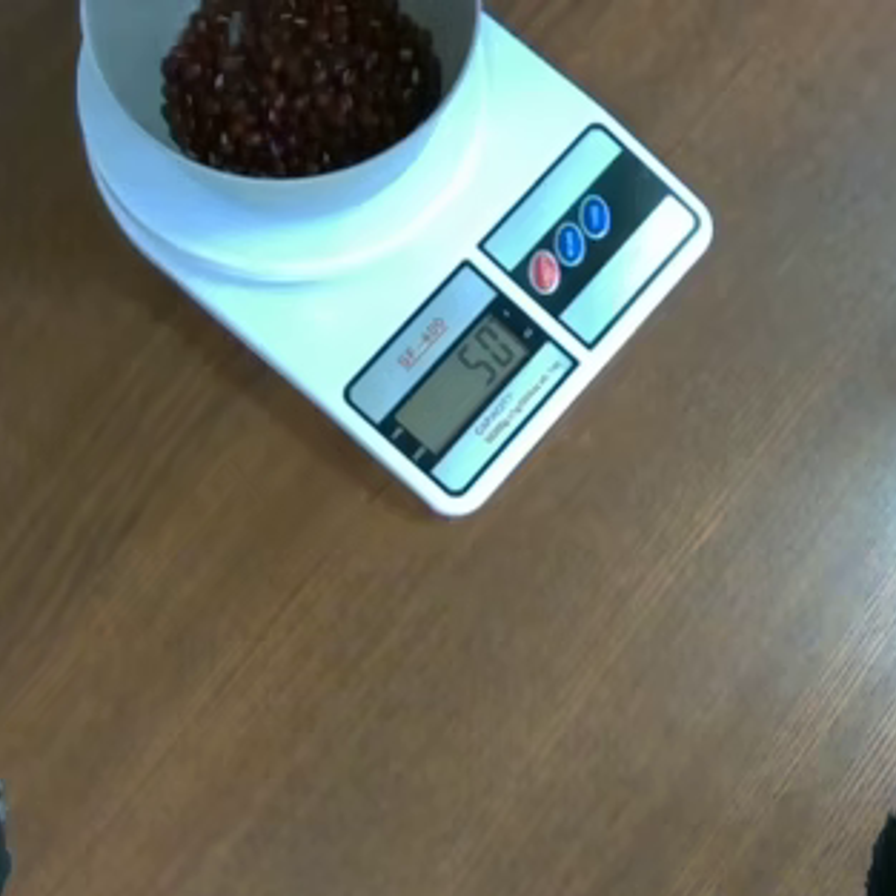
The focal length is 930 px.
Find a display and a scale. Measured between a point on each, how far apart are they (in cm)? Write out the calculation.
Display: pixel (488, 356), depth ≈ 33.2 cm
Scale: pixel (442, 304), depth ≈ 33.1 cm
Difference across the image ≈ 2.4 cm
Depth difference = 33.2 - 33.1 = 0.1 cm
Straight-line distance = √(difference across the image² + depth difference²) = √(2.4² + 0.1²) = 2.4 cm
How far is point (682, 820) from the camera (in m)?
0.33
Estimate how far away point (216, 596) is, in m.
0.33
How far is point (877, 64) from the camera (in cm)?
37.9
